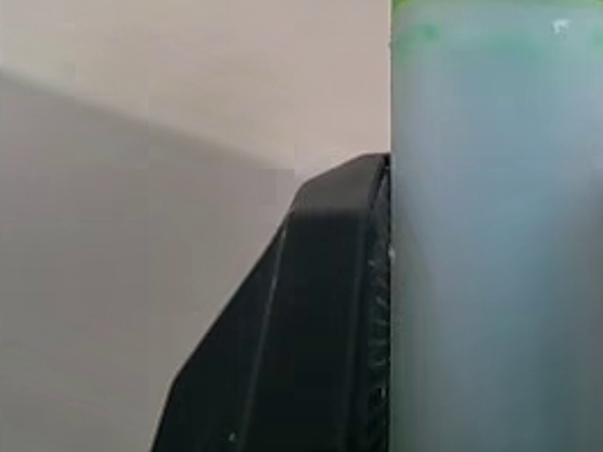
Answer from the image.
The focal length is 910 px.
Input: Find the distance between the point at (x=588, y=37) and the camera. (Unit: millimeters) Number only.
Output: 86
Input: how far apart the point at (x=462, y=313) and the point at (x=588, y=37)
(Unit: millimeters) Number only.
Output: 31
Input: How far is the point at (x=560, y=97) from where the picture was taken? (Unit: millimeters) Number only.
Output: 83
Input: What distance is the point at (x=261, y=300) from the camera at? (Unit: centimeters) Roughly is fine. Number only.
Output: 7
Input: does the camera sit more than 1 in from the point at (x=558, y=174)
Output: yes
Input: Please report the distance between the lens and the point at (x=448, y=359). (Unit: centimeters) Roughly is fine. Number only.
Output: 8
